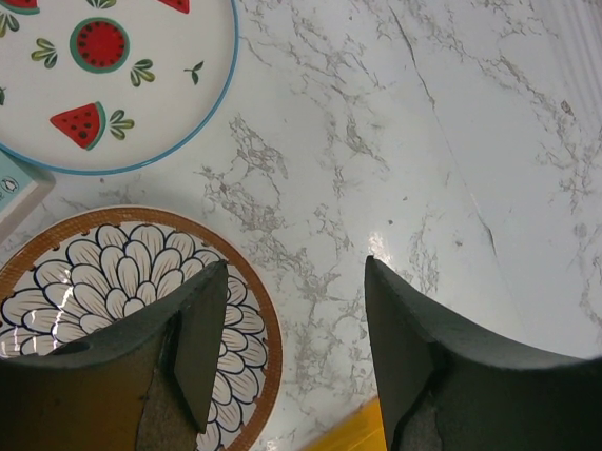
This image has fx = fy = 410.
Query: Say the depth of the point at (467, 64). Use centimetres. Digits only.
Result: 34.0
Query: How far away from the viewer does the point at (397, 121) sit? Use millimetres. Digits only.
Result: 333
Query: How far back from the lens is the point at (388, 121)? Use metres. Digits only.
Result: 0.332
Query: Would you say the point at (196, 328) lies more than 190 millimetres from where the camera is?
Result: No.
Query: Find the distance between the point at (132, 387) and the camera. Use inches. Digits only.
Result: 2.6
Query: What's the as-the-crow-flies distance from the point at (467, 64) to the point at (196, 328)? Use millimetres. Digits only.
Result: 329
